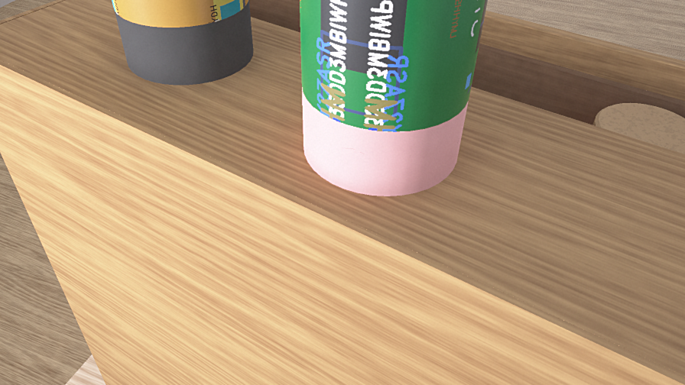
As for the spot at pixel x=469, y=34 and the spot at pixel x=161, y=121, the farther away is the spot at pixel x=161, y=121.
As for the spot at pixel x=9, y=179 and the spot at pixel x=334, y=363, the farther away is the spot at pixel x=9, y=179.
As for the spot at pixel x=542, y=145 and the spot at pixel x=111, y=41, the farther away is the spot at pixel x=111, y=41.
In the real scene, the spot at pixel x=9, y=179 and the spot at pixel x=334, y=363 are separated by 2.419 m, point to point.
From the look of it, the spot at pixel x=342, y=175 is 0.293 m from the camera.
